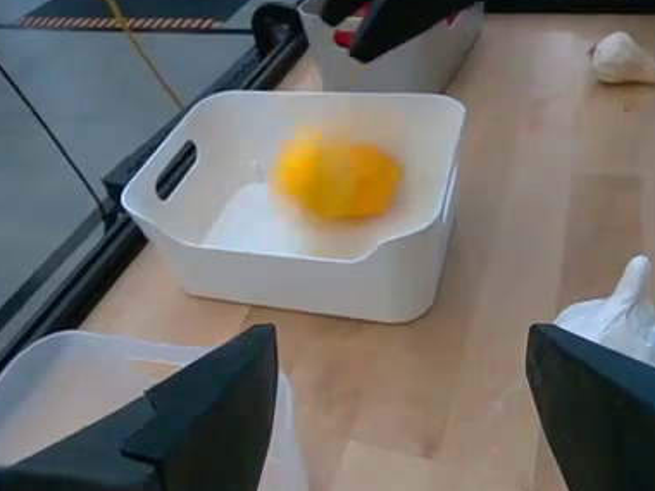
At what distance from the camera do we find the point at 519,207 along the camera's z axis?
396 mm

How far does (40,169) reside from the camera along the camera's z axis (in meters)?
2.214

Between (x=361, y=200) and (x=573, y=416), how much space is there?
1.001ft

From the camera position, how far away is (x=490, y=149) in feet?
1.480

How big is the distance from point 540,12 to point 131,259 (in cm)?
50.4

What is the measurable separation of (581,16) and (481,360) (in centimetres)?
45.9

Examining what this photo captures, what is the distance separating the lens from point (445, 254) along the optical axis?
14.67 inches

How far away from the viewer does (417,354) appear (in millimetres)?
322

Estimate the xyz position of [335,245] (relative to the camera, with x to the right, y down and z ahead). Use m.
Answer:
(0.006, 0.000, 0.398)

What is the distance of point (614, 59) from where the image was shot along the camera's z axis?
1.537ft

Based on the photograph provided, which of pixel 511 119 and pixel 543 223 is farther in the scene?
pixel 511 119

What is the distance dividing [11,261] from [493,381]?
1.887 metres

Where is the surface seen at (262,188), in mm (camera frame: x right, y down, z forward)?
(-51, -46, 456)

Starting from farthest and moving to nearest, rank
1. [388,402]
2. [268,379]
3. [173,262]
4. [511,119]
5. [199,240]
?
[511,119], [199,240], [173,262], [388,402], [268,379]

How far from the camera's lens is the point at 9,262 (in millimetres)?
1825

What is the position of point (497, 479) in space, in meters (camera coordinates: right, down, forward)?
(0.082, 0.113, 0.262)

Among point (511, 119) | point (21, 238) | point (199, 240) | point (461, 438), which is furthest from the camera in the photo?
point (21, 238)

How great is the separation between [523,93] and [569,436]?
0.464m

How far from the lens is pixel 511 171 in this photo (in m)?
0.426

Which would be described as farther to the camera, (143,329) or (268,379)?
(143,329)

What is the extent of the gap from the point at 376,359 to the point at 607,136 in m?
0.271

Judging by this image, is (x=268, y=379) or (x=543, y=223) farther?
(x=543, y=223)

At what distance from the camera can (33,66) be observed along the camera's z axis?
296.6cm
